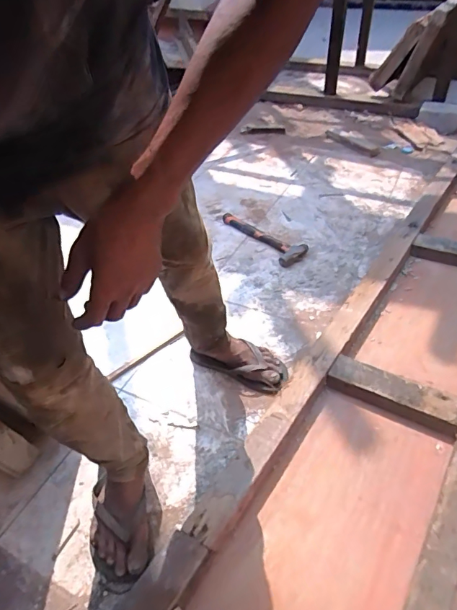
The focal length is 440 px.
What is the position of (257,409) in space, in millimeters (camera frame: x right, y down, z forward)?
(67, 241, 1019)

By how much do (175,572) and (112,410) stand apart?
272mm

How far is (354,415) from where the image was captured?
942mm

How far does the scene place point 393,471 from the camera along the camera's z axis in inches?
33.59

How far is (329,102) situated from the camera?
2.396 m

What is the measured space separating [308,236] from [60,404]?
3.814ft

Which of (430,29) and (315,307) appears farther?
(430,29)

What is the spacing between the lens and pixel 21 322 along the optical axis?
1.553ft

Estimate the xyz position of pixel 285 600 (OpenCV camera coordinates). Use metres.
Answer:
(0.089, 0.463, 0.696)

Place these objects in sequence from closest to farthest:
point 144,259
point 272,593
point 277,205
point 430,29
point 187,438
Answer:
point 144,259, point 272,593, point 187,438, point 277,205, point 430,29

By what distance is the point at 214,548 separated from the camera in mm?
739

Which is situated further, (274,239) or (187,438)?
(274,239)

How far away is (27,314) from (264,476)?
1.874 feet

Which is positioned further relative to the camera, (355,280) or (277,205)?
(277,205)

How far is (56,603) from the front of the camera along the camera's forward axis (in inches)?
29.19

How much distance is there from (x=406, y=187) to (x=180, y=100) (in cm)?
156.9

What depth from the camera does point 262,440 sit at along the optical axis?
0.858 meters

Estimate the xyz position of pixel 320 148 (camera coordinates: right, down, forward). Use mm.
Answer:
(426, -723, 2057)

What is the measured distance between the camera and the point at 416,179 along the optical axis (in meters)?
1.764

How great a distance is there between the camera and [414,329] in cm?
113.9

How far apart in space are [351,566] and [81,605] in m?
0.452

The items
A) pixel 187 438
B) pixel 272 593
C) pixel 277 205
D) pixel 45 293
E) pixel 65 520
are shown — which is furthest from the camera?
pixel 277 205

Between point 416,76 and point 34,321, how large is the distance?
2.266 meters
